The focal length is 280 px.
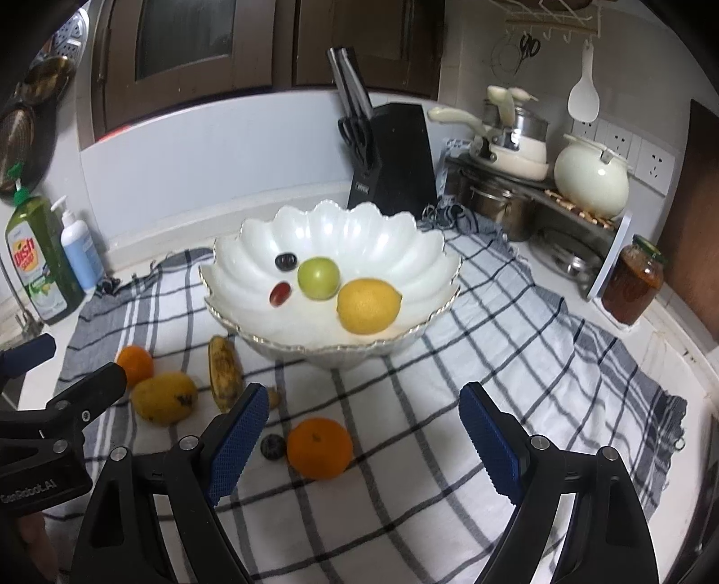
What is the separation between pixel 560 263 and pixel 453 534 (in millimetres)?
516

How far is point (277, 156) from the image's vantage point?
430mm

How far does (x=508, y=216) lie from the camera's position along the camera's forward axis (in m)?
0.463

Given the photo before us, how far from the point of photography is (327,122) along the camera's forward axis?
426 mm

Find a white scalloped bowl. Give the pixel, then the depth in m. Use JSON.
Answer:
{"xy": [359, 233], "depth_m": 0.393}

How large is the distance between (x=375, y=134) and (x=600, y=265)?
501mm

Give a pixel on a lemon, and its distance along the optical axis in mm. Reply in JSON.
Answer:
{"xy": [368, 306], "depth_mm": 258}

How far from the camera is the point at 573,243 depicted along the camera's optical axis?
46.1cm

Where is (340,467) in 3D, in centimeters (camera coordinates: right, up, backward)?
(-1.6, -10.9, -16.7)

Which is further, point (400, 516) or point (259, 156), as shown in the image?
point (259, 156)

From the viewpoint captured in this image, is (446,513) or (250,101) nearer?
(446,513)

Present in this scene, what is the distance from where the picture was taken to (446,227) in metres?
0.499

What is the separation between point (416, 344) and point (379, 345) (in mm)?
93

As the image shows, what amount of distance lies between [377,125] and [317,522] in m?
0.483

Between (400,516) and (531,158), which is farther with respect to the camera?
(531,158)

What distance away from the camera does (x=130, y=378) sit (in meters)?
0.199

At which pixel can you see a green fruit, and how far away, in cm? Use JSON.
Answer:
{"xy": [318, 278], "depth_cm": 30.4}

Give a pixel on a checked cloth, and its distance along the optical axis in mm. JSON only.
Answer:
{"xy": [494, 359], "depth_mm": 276}

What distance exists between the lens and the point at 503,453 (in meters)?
0.067

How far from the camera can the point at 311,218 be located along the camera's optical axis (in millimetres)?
391

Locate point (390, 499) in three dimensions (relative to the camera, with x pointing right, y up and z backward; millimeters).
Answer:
(20, -141, -170)
